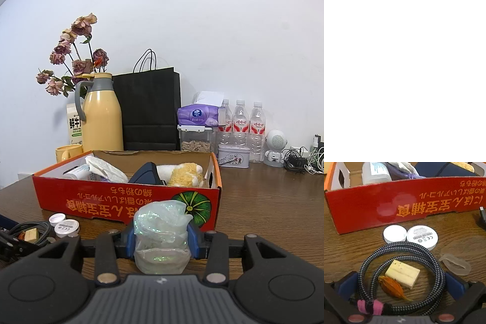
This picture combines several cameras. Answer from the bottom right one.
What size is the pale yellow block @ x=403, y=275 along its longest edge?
around 3.2 centimeters
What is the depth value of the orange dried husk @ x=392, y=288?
About 14.3 centimeters.
